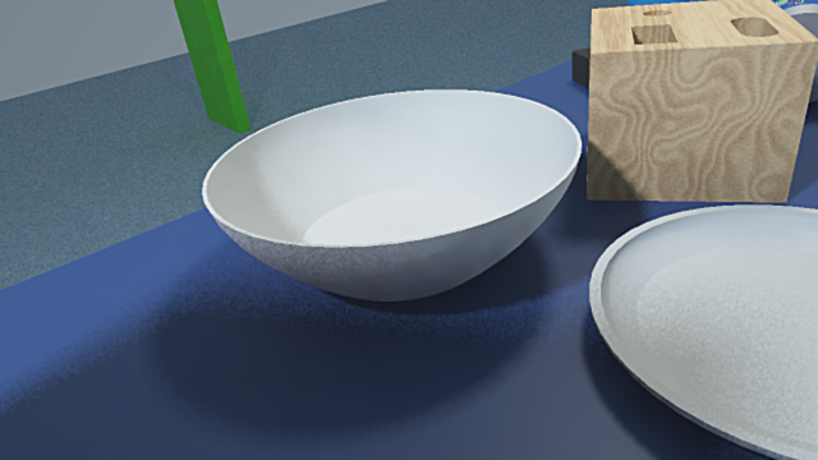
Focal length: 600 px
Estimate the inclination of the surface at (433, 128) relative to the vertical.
33 degrees.
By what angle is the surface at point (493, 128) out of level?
59 degrees.
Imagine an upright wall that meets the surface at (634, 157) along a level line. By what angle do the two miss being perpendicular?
90 degrees.
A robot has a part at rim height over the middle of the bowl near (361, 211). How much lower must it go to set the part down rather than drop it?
4.6 cm.
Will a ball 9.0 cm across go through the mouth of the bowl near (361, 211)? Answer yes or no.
Yes.
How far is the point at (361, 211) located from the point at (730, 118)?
18.9 cm.
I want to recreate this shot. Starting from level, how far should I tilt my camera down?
30 degrees.
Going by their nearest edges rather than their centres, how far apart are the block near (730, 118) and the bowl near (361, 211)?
1.8 cm.
